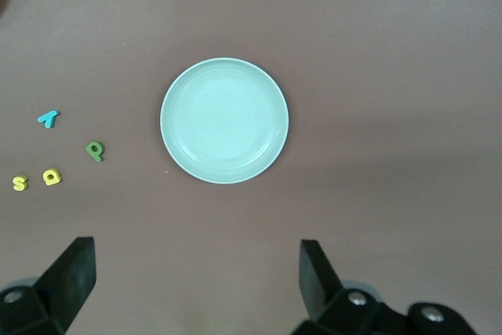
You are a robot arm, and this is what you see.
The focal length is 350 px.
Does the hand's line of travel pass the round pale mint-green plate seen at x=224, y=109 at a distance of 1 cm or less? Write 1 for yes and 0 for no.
0
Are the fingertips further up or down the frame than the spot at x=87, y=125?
down
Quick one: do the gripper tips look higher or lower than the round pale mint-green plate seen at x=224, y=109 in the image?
lower
